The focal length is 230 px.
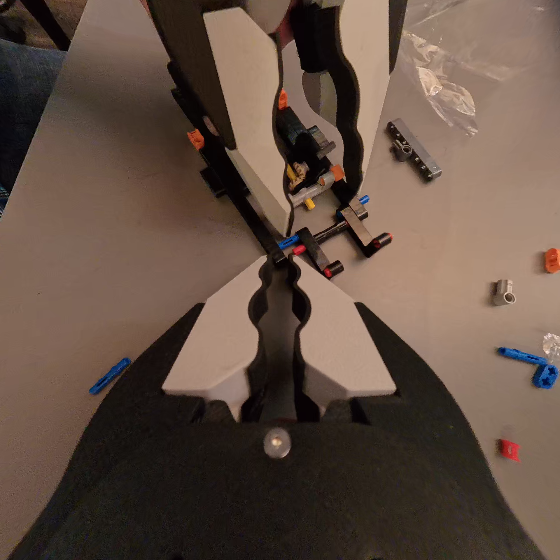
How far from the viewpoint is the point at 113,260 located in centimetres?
15.4

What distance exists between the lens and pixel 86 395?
13.5 centimetres

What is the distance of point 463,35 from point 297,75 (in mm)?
153

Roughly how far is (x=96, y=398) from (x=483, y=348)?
232mm

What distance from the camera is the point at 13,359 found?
0.139 m

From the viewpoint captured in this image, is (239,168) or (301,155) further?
(301,155)

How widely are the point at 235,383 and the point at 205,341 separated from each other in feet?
0.059

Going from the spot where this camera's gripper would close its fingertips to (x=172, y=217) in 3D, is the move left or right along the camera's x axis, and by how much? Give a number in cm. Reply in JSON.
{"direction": "left", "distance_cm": 7.5}

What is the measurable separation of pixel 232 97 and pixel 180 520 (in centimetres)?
12.3

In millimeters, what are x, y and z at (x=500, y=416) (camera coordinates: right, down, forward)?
(128, 79, 136)

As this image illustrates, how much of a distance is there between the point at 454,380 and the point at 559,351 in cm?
7.0

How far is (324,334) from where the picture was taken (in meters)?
0.080

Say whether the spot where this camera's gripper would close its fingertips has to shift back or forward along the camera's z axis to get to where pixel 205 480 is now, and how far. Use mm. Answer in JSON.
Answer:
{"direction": "back", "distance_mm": 108}

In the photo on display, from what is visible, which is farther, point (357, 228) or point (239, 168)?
point (357, 228)

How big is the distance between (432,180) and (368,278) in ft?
0.299

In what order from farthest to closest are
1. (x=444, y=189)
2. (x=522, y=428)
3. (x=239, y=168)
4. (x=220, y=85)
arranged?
(x=444, y=189)
(x=522, y=428)
(x=239, y=168)
(x=220, y=85)

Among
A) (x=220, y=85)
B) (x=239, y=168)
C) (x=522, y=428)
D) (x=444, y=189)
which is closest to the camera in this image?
(x=220, y=85)

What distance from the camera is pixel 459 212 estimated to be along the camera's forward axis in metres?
0.167

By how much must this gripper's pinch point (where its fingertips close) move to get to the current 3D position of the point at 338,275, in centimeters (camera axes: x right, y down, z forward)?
(3.8, 1.2, 0.3)

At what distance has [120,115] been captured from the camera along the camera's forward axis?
7.12 inches

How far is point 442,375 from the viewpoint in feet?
0.463

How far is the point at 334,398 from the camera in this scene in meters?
0.067

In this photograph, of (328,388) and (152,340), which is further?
(152,340)

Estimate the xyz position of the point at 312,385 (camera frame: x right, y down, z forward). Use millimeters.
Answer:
(10, 32, 71)

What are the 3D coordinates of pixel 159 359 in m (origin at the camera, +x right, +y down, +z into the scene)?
(-0.036, 0.024, 0.071)

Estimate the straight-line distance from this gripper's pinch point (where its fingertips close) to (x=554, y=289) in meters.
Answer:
0.181

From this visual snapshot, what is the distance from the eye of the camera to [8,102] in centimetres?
23.0
